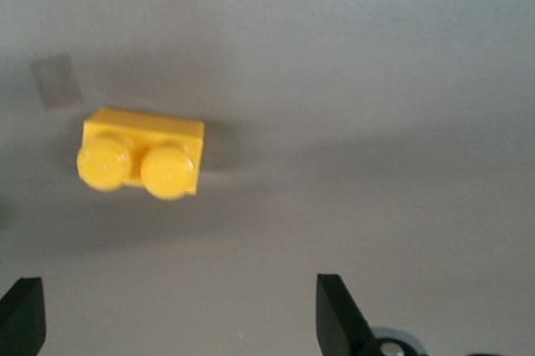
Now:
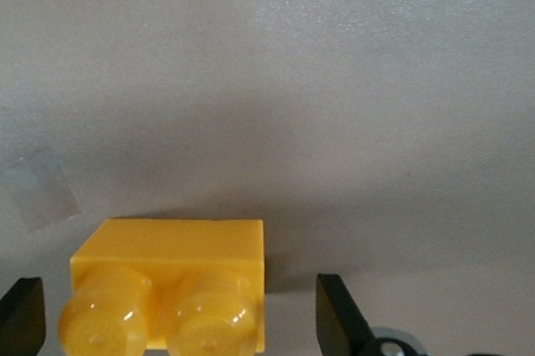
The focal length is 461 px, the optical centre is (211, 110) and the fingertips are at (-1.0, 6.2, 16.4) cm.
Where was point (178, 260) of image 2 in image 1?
[150, 133]
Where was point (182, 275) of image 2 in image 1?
[152, 141]
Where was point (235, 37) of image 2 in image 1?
[205, 1]
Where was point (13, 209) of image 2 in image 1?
[36, 92]
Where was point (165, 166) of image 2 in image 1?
[145, 79]
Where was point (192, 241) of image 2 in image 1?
[159, 125]
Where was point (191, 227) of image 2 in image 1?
[158, 119]
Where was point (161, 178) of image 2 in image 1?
[142, 86]
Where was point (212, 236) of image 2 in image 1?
[172, 125]
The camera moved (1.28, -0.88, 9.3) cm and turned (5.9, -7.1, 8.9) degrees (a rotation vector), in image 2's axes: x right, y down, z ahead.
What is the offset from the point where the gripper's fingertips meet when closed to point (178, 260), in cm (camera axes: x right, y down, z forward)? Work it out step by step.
In image 1: (150, 133)
Lens distortion: small
Corrected for the turn = (150, 133) rotated by (-5.9, 7.1, -8.9) degrees = (215, 185)
Disparity in y = 185 - 260 = -75 px
Pixels from centre = 185 - 110 = 75 px
Depth = (focal length * move down - pixels from centre * move ahead) / disparity = (461 * (-0.88) - 75 * 9.3) / (-75) = (-405.68 - 697.5) / (-75) = -1103.18 / (-75) = 14.7 cm
Right of the camera = (x - centre x) * depth / focal length = (178 - 211) * 14.7 / 461 = -1.1 cm
Down from the camera = (y - centre y) * depth / focal length = (260 - 110) * 14.7 / 461 = 4.8 cm
From the fingertips = (right, down, depth) - fingertips = (-1.1, 4.8, 14.7) - (-1.0, 6.2, 16.4) = (-0.1, -1.4, -1.7) cm
If I closed now, would that point be between the fingertips? maybe
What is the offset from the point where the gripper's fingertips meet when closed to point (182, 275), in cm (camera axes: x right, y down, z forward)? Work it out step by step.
In image 1: (152, 141)
Lens distortion: small
Corrected for the turn = (152, 141) rotated by (-5.9, 7.1, -8.9) degrees = (218, 193)
Disparity in y = 193 - 275 = -82 px
Pixels from centre = 193 - 110 = 83 px
Depth = (focal length * move down - pixels from centre * move ahead) / disparity = (461 * (-0.88) - 83 * 9.3) / (-82) = (-405.68 - 771.9) / (-82) = -1177.58 / (-82) = 14.4 cm
Right of the camera = (x - centre x) * depth / focal length = (182 - 211) * 14.4 / 461 = -0.9 cm
Down from the camera = (y - centre y) * depth / focal length = (275 - 110) * 14.4 / 461 = 5.2 cm
From the fingertips = (right, down, depth) - fingertips = (-0.9, 5.2, 14.4) - (-1.0, 6.2, 16.4) = (0.1, -1.0, -2.0) cm
If I closed now, would that point be between the fingertips? maybe
